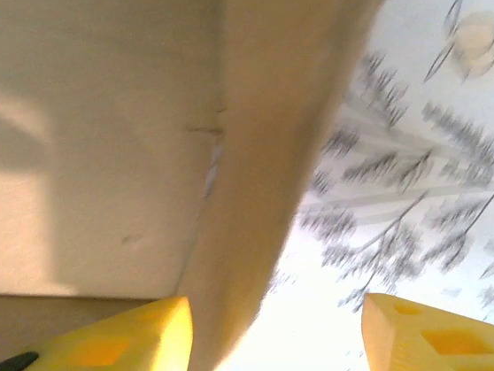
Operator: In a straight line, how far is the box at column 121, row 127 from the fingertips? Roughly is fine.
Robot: approx 8 centimetres
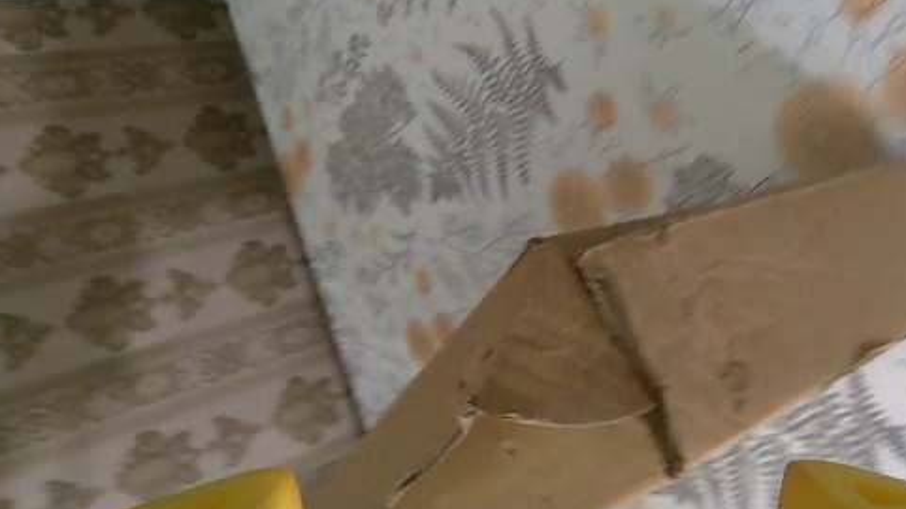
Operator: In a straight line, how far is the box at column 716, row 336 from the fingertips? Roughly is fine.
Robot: approx 9 centimetres
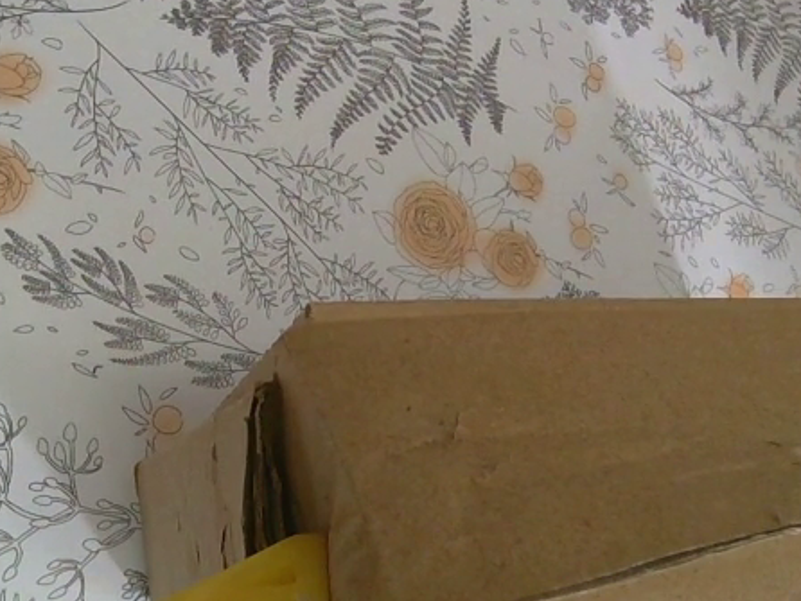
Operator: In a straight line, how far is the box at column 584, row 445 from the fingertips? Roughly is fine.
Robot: approx 4 centimetres
